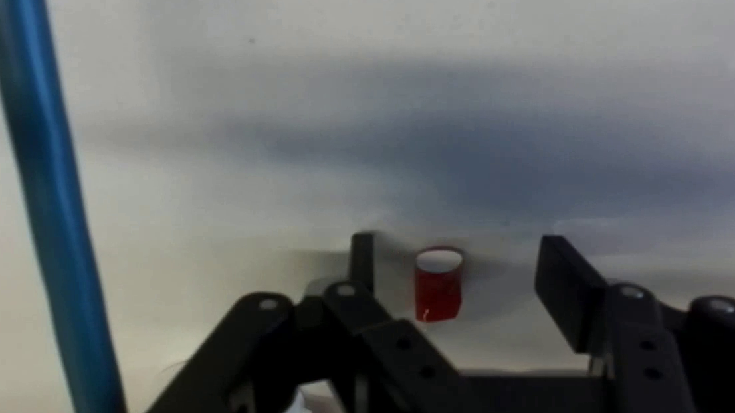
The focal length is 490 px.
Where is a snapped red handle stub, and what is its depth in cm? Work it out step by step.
Pixel: (437, 261)
Endpoints: (439, 246), (439, 320)
Size in the image = 320 - 246 = 74 px
True size ≈ 2.8 cm
Distance from the camera = focal length * true size / size in the image = 490 * 2.8 / 74 = 18.5 cm
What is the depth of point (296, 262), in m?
0.180
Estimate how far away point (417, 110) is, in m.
0.140
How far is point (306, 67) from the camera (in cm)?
13.2
